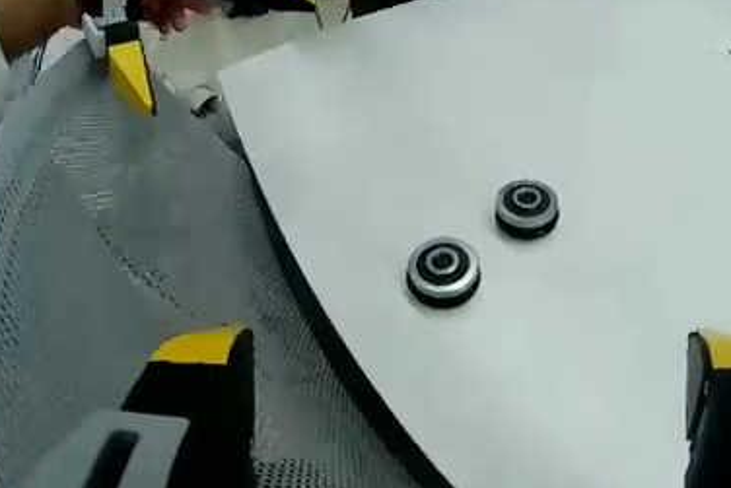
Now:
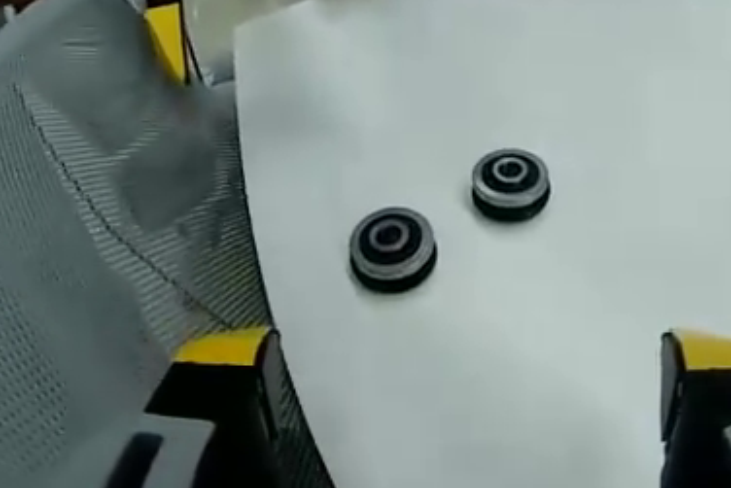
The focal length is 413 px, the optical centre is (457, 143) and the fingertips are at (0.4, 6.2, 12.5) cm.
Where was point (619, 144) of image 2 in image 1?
[607, 169]
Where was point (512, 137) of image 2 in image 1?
[517, 168]
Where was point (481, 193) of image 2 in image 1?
[506, 218]
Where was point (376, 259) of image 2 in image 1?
[433, 281]
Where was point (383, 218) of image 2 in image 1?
[435, 247]
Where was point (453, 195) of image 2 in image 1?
[480, 221]
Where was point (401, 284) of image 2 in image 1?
[455, 301]
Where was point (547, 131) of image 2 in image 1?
[545, 161]
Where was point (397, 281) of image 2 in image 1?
[452, 298]
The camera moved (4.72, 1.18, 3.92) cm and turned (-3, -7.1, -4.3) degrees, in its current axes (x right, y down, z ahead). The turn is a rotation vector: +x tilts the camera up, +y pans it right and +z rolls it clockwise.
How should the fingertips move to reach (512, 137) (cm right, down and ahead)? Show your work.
Same point in image 1: (517, 168)
Lens distortion: small
Corrected for the turn = (517, 168) rotated by (3, 7.1, 4.3) degrees = (569, 153)
Shift in x = 569 − 512 = 57 px
Pixels from centre = 569 − 457 = 112 px
Depth = (focal length × move right − pixels from centre × move ahead) ÷ shift = (413 × 4.72 − 112 × 3.92) ÷ 57 = (1949.36 − 439.04) ÷ 57 = 1510.32 ÷ 57 = 26.5 cm
Right of the camera = (x − centre x) × depth ÷ focal length = (512 − 457) × 26.5 ÷ 413 = 3.5 cm
Down from the camera = (y − centre y) × depth ÷ focal length = (137 − 143) × 26.5 ÷ 413 = -0.4 cm
Offset = (right, down, depth) − fingertips = (3.5, -0.4, 26.5) − (0.4, 6.2, 12.5) = (3.1, -6.6, 14.0) cm
Between the fingers? no
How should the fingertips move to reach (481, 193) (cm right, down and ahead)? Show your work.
Same point in image 1: (506, 218)
Lens distortion: small
Corrected for the turn = (506, 218) rotated by (3, 7.1, 4.3) degrees = (553, 203)
Shift in x = 553 − 481 = 72 px
Pixels from centre = 553 − 457 = 96 px
Depth = (focal length × move right − pixels from centre × move ahead) ÷ shift = (413 × 4.72 − 96 × 3.92) ÷ 72 = (1949.36 − 376.32) ÷ 72 = 1573.04 ÷ 72 = 21.8 cm
Right of the camera = (x − centre x) × depth ÷ focal length = (481 − 457) × 21.8 ÷ 413 = 1.3 cm
Down from the camera = (y − centre y) × depth ÷ focal length = (193 − 143) × 21.8 ÷ 413 = 2.6 cm
Offset = (right, down, depth) − fingertips = (1.3, 2.6, 21.8) − (0.4, 6.2, 12.5) = (0.9, -3.6, 9.3) cm
Between the fingers? no
